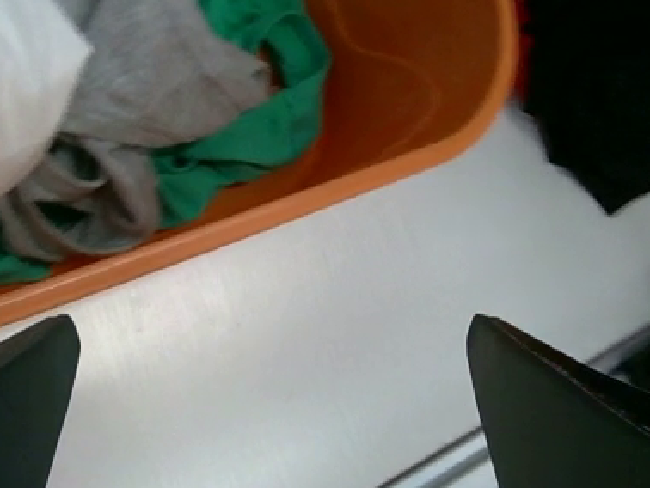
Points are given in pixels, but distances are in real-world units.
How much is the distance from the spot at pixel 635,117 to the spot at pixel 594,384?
Just about 18.9 inches.

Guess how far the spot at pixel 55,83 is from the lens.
Roughly 10.0 inches from the viewpoint.

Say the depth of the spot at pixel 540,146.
Its depth is about 21.6 inches.

